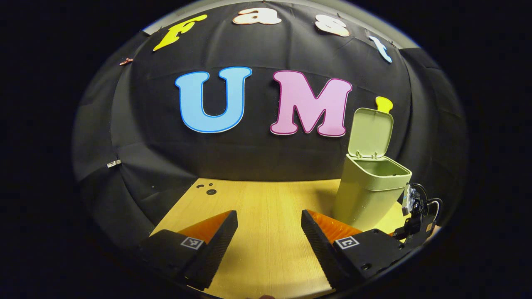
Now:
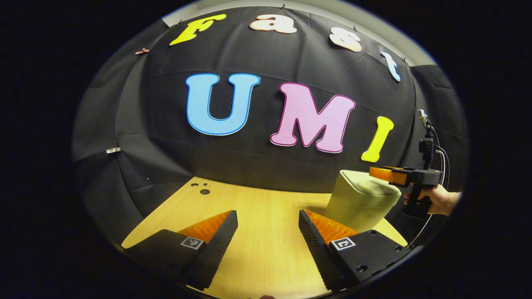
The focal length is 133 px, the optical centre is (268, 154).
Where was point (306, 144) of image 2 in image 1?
[307, 131]
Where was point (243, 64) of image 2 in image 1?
[232, 58]
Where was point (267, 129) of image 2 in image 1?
[265, 120]
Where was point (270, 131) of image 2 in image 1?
[269, 121]
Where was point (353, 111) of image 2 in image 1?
[350, 93]
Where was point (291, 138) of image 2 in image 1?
[291, 126]
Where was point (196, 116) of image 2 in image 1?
[191, 116]
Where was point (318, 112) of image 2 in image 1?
[316, 97]
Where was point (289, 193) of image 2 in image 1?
[297, 183]
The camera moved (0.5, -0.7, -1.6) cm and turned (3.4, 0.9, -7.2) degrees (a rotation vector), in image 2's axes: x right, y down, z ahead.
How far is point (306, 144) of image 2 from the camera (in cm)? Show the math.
In image 1: (307, 131)
Lens distortion: small
With the camera's turn undone = (307, 131) rotated by (-3.4, -0.9, 7.2) degrees = (307, 144)
Disparity in x = 307 - 306 = 1 px, too small to triangulate
Estimated depth ≈ 55.7 cm
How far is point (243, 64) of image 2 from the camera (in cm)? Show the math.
In image 1: (232, 58)
Lens distortion: too large to triangulate
Estimated depth ≈ 40.6 cm
